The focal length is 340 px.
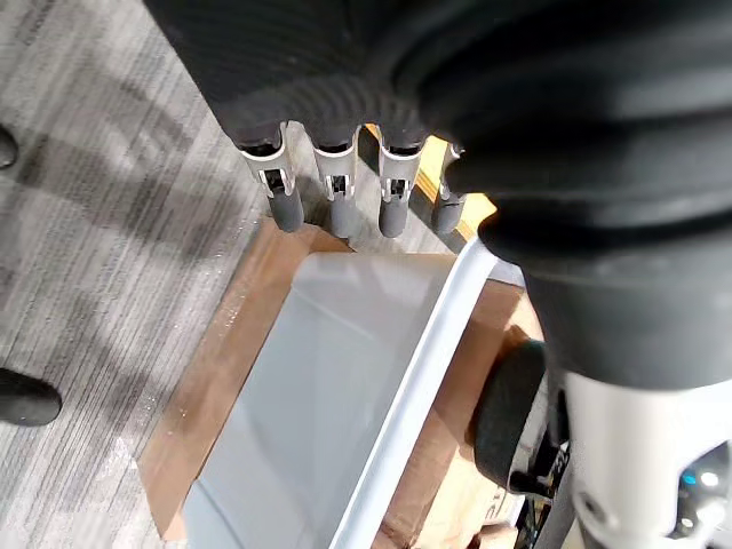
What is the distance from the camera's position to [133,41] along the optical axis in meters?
0.463

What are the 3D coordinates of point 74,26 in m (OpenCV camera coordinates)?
(-0.377, -0.325, 0.423)

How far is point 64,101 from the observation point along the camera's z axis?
432 mm

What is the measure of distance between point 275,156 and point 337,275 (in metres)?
0.338

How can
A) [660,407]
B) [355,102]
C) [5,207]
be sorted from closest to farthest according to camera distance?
[660,407], [355,102], [5,207]

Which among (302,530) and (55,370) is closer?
(302,530)

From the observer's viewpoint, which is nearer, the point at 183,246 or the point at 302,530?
the point at 302,530

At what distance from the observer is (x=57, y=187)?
44.7 cm

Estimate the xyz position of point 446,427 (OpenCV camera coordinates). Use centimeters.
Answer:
(6.3, 12.6, 30.7)

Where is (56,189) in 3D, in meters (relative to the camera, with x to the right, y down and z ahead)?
(-0.415, -0.126, 0.446)

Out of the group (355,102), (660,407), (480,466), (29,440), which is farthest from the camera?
(29,440)

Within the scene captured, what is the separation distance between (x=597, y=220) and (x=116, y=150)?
2.001 ft

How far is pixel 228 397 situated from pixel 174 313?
17.7 cm

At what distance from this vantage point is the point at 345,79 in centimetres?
6.5

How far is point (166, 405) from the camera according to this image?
23.81 inches

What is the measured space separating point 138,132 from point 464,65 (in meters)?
0.595

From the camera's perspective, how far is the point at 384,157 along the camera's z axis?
0.129 metres

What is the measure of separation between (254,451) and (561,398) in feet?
1.456

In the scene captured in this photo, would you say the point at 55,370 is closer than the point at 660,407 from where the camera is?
No

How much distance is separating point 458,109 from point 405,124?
0.116 ft

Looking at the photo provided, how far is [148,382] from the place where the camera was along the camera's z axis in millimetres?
576

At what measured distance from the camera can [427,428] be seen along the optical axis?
31.6 cm

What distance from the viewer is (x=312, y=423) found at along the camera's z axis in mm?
371
